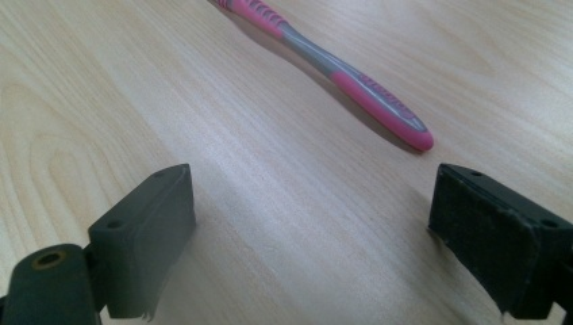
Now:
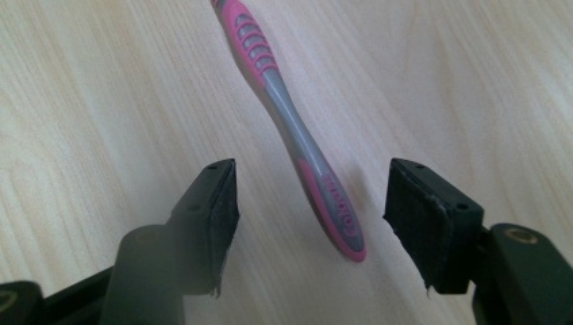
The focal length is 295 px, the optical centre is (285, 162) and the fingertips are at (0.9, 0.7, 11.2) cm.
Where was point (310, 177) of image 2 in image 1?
[345, 82]
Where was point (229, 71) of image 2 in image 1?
[247, 44]
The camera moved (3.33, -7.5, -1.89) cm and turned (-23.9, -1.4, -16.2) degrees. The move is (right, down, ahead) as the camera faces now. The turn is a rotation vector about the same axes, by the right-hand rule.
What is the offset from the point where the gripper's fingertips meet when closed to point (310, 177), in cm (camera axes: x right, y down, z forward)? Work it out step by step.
Same point in image 1: (345, 82)
Lens distortion: small
With the camera's turn undone = (345, 82) rotated by (23.9, 1.4, 16.2) degrees = (412, -48)
Parallax in y = -48 − 177 = -225 px
Pixels from centre = -48 − 162 = -210 px
Depth = (focal length × move down − pixels from centre × move ahead) / parallax = (295 × (-7.5) − (-210) × (-1.89)) / (-225) = (-2212.5 − 396.9) / (-225) = -2609.4 / (-225) = 11.6 cm
Right of the camera = (x − centre x) × depth / focal length = (310 − 285) × 11.6 / 295 = 1.0 cm
Down from the camera = (y − centre y) × depth / focal length = (177 − 162) × 11.6 / 295 = 0.6 cm
Offset = (right, down, depth) − fingertips = (1.0, 0.6, 11.6) − (0.9, 0.7, 11.2) = (0.1, -0.1, 0.4) cm
Would the fingertips close on that exact spot? yes
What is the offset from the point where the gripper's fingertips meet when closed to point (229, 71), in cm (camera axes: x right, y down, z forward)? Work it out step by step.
Same point in image 1: (247, 44)
Lens distortion: small
With the camera's turn undone = (247, 44) rotated by (23.9, 1.4, 16.2) degrees = (310, -146)
Parallax in y = -146 − 71 = -217 px
Pixels from centre = -146 − 162 = -308 px
Depth = (focal length × move down − pixels from centre × move ahead) / parallax = (295 × (-7.5) − (-308) × (-1.89)) / (-217) = (-2212.5 − 582.12) / (-217) = -2794.62 / (-217) = 12.9 cm
Right of the camera = (x − centre x) × depth / focal length = (229 − 285) × 12.9 / 295 = -2.4 cm
Down from the camera = (y − centre y) × depth / focal length = (71 − 162) × 12.9 / 295 = -4.0 cm
Offset = (right, down, depth) − fingertips = (-2.4, -4.0, 12.9) − (0.9, 0.7, 11.2) = (-3.3, -4.7, 1.7) cm
Would the fingertips close on that exact spot? no
